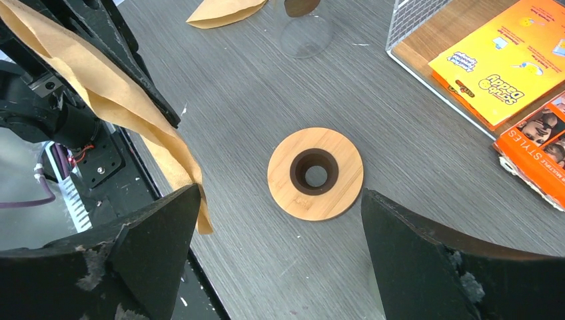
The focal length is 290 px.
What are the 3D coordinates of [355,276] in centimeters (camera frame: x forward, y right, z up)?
(33.8, 8.4, -13.6)

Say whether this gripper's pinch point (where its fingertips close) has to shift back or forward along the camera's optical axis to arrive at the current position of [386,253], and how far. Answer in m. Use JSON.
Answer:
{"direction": "back", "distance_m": 0.037}

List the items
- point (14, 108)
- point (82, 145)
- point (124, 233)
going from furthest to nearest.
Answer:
point (82, 145) → point (14, 108) → point (124, 233)

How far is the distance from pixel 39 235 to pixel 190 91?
0.332 meters

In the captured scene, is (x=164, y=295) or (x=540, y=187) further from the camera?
(x=540, y=187)

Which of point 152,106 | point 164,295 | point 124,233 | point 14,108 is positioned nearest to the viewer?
point 124,233

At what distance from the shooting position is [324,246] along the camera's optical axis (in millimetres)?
355

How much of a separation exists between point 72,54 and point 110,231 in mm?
75

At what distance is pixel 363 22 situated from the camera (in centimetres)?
44.0

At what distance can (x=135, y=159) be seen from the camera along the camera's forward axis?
1.513 feet

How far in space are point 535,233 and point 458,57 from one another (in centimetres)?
21.3

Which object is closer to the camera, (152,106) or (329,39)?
(152,106)

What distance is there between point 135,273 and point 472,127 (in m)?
0.398

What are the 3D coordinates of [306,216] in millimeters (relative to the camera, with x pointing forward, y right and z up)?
(346, 27, -66)

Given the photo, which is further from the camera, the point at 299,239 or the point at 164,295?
the point at 299,239

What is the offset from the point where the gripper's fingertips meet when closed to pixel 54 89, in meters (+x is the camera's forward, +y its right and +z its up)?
(0.055, -0.162, 0.068)

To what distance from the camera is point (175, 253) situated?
120 mm

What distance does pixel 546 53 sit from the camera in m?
0.309

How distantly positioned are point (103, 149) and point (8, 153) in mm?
218

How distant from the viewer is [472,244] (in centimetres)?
7.7

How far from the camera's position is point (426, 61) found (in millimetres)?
385

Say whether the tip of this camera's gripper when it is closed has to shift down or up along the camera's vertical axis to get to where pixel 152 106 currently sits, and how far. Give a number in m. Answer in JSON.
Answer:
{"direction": "up", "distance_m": 0.042}

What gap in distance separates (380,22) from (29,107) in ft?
1.623

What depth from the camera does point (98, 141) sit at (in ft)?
1.547

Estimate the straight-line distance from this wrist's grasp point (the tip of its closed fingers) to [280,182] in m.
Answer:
0.217

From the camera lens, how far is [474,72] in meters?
0.321

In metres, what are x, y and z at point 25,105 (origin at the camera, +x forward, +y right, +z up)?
(0.360, -0.326, 0.071)
